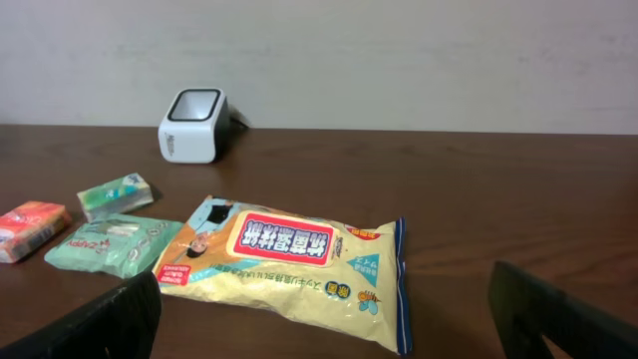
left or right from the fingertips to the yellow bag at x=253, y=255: left
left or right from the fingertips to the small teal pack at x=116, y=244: left
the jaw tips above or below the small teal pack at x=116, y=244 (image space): below
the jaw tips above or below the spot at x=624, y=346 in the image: above
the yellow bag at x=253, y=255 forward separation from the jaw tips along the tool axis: 6 inches
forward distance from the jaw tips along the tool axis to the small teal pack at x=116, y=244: 7 inches
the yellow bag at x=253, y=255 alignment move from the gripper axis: 2 inches to the left; 4 inches down
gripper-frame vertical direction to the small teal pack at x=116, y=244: down
